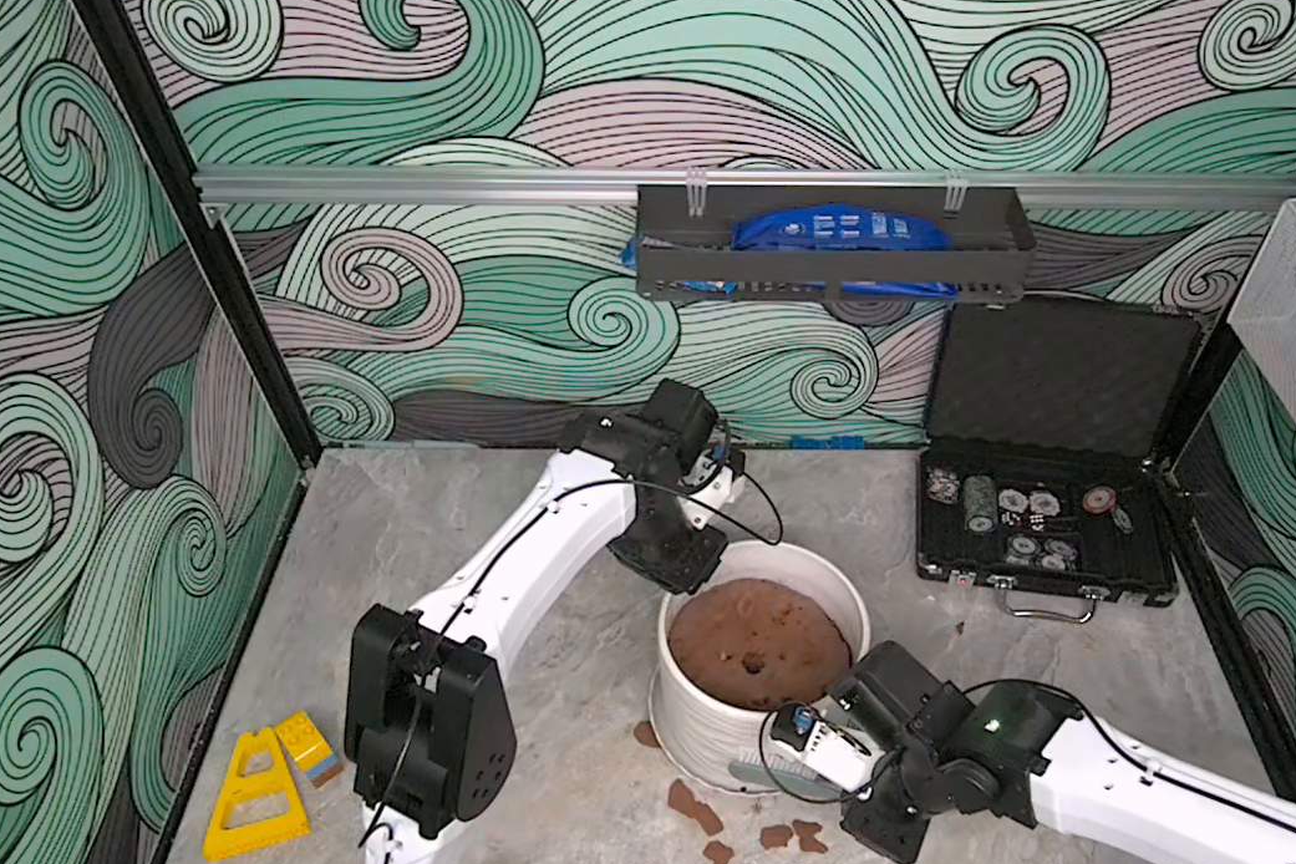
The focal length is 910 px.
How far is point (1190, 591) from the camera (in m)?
1.102
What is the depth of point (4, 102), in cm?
73.5
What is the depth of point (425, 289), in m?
1.093
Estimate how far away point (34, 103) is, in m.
0.769
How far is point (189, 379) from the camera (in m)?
1.001
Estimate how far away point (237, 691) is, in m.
0.994
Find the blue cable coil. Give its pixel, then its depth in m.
(828, 230), 0.939 m
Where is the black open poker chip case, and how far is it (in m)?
(1048, 412), 1.152 m
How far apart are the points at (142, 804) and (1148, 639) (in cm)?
109.8
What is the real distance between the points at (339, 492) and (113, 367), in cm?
34.9
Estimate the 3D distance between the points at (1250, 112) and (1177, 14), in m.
0.149
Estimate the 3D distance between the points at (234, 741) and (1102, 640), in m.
0.958
